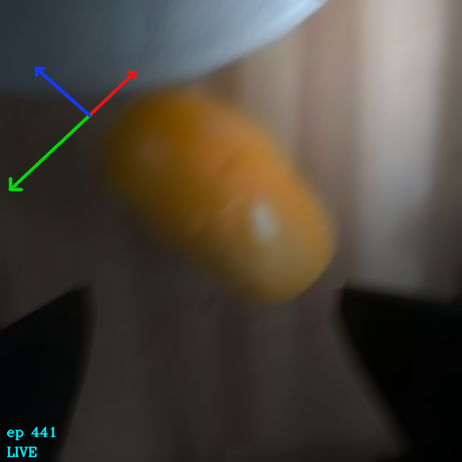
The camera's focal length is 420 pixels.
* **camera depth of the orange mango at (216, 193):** 5.9 inches
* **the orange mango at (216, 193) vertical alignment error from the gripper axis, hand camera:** up by 0.6 inches
